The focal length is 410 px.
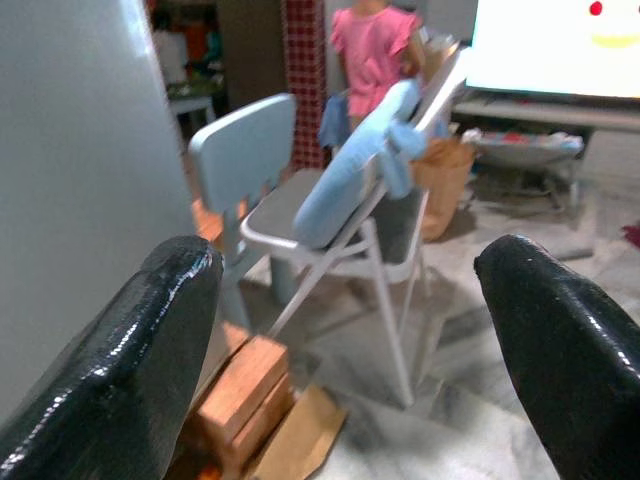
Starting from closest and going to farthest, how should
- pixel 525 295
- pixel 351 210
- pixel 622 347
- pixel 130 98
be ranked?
pixel 622 347 → pixel 525 295 → pixel 130 98 → pixel 351 210

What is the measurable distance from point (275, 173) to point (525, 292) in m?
0.981

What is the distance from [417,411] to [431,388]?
79 millimetres

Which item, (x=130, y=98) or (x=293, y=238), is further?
(x=293, y=238)

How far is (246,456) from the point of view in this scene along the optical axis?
2.695 ft

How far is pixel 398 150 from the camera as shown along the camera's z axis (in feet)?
2.104

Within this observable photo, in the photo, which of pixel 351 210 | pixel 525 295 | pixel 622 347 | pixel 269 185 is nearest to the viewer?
pixel 622 347

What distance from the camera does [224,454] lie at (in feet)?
2.661

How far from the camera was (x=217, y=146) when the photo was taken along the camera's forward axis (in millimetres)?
790

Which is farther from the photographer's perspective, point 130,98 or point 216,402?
point 216,402

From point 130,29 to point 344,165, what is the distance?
35.1cm

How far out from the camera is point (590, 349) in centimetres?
6.4

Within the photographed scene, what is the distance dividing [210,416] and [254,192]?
0.492m

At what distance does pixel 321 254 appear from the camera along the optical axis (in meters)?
0.810

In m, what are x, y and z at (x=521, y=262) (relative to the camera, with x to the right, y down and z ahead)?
(0.042, 0.006, 0.085)

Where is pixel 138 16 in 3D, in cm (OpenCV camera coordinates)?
(-23.1, -27.8, 51.1)

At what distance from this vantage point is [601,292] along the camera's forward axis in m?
0.072

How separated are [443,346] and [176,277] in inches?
44.79

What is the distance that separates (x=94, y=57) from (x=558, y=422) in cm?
54.6

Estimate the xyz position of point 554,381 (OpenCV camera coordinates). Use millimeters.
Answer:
(42, 26, 73)

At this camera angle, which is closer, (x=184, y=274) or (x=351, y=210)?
(x=184, y=274)

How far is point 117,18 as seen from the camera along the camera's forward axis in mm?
482

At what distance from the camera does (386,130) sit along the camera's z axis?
660mm
